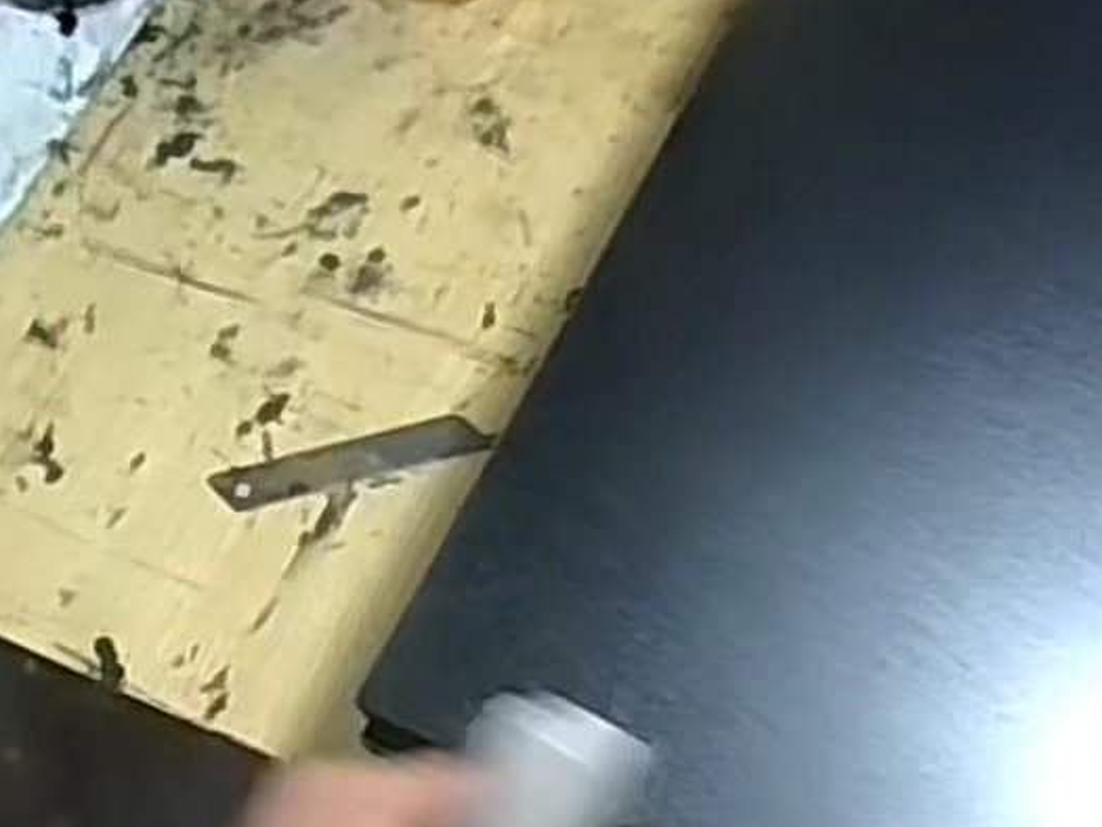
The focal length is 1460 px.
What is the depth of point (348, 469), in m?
0.543
